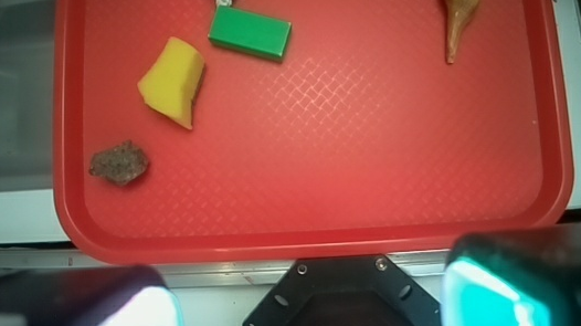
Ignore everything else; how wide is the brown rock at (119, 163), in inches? 1.2
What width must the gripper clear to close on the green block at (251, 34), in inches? 1.3
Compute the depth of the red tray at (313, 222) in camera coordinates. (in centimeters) 29.0
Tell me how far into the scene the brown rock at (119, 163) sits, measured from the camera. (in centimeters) 27.7
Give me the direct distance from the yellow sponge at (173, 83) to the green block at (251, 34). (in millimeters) 71
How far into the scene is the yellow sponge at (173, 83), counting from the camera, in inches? 10.7
